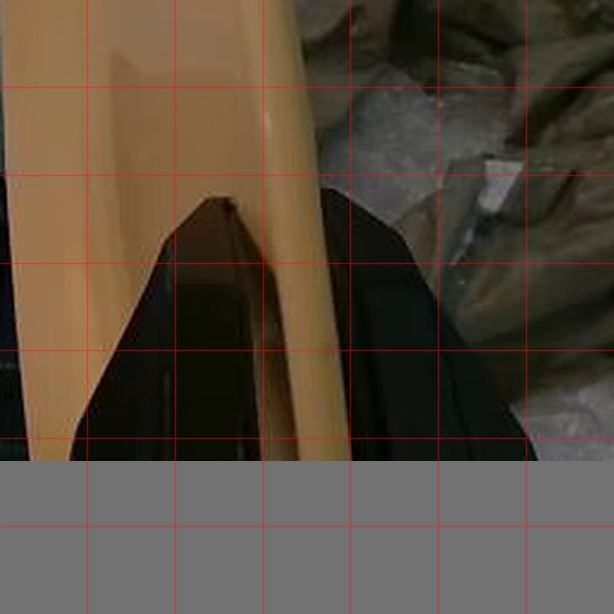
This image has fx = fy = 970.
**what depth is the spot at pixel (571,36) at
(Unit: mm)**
960 millimeters.

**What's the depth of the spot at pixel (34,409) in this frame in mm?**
212 millimeters.

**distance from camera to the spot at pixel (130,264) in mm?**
177 millimeters.

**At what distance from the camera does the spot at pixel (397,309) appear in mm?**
84 millimeters.

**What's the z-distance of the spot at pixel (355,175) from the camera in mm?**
885 millimeters.

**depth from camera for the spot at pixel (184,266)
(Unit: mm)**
88 millimeters.

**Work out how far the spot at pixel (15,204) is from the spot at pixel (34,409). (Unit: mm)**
45 millimeters.

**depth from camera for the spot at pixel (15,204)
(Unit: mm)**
214 millimeters.

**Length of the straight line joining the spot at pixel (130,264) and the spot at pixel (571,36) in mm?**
854 millimeters.

